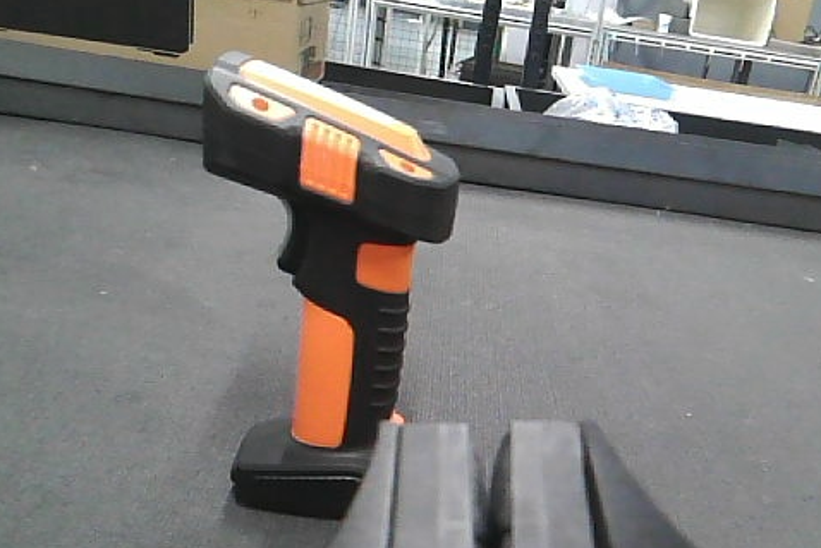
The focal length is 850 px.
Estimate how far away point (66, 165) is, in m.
0.778
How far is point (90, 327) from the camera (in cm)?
49.9
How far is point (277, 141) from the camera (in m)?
0.311
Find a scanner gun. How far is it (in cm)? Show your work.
Location: (337, 284)
Opposite edges: (330, 88), (330, 514)
Span in the image = 514 − 88 = 426 px
Real span ≈ 18.2 cm
Distance from the camera = focal length × real span / span in the image = 850 × 18.2 / 426 = 36.3 cm
